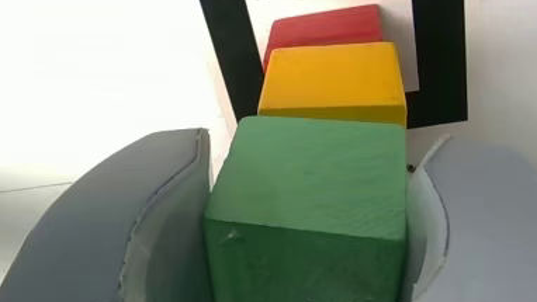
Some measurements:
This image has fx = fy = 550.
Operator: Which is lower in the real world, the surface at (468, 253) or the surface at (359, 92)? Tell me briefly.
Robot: The surface at (359, 92) is lower.
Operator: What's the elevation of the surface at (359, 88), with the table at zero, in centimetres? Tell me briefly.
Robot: It's 7.2cm up.
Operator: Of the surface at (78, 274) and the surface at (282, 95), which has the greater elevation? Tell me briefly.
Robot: The surface at (78, 274) is higher.
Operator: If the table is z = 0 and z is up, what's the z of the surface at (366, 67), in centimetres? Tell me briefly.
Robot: Its height is 6.0cm.
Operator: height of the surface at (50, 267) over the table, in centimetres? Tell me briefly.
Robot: Its height is 16.2cm.
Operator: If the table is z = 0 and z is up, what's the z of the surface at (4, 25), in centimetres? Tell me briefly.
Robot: It's 0.0cm up.
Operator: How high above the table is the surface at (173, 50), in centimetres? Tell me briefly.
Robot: Its height is 0.0cm.
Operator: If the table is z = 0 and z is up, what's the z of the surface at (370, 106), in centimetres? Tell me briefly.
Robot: Its height is 8.0cm.
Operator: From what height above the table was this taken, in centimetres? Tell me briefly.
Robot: The camera is at 21.4cm.
